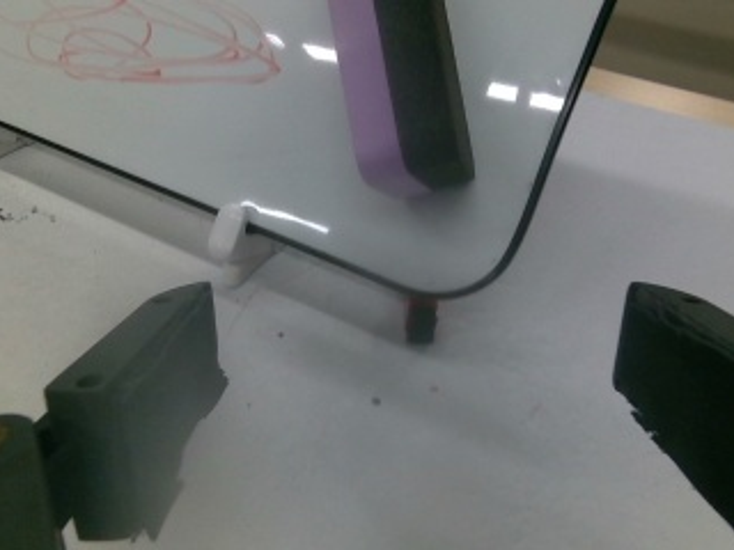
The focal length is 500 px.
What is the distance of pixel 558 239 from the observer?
245 mm

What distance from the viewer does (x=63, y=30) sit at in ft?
0.750

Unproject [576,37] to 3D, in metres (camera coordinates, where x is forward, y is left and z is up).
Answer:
(0.160, -0.068, 0.077)

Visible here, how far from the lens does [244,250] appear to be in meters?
0.203

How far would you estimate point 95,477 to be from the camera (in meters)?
0.066

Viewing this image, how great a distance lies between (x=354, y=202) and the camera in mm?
185

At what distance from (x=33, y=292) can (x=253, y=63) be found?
131 millimetres

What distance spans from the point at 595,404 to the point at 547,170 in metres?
0.088

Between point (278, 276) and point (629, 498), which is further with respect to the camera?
point (278, 276)

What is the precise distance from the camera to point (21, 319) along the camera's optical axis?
0.641ft

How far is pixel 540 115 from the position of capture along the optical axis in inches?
6.45

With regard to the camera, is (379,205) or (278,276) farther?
(278,276)

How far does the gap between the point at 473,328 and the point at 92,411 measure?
161mm

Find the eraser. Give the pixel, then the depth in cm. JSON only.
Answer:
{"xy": [402, 92], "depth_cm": 13.2}

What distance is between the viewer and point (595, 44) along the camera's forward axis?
6.27 inches

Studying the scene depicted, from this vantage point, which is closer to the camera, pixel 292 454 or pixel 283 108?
pixel 292 454

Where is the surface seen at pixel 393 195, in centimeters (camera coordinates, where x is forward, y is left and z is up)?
(18.0, -1.0, 2.9)

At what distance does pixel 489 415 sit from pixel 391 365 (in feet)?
0.131
